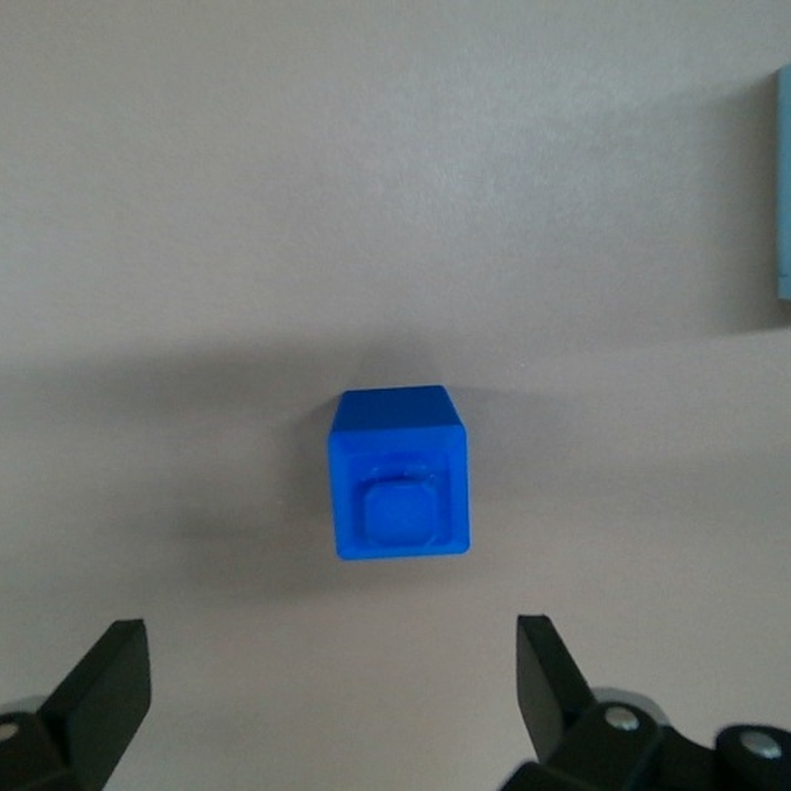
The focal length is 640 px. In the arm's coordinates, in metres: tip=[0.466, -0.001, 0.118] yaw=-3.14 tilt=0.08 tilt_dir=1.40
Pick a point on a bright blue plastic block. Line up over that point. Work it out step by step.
Bright blue plastic block: at (397, 437)
Where the gripper would land: (352, 519)
Offset right in the picture ≈ 0.016 m
Offset up in the picture ≈ 0.028 m
Picture right, in the arm's axes = (cos(yaw), sin(yaw)) = (cos(-3.14), sin(-3.14)) = (-1.000, -0.002)
Picture up, in the arm's axes = (-sin(yaw), cos(yaw)) = (0.002, -1.000)
Move = offset right * picture right + offset up * picture up = 0.016 * (-1.000, -0.002) + 0.028 * (0.002, -1.000) = (-0.016, -0.028) m
Target = tip + move = (0.466, -0.001) + (-0.016, -0.028) = (0.450, -0.029) m
Distance to move = sqrt((-0.016)^2 + (-0.028)^2) = 0.032 m
Already lined up (within 0.02 m)? 0.032 >= 0.02, so no
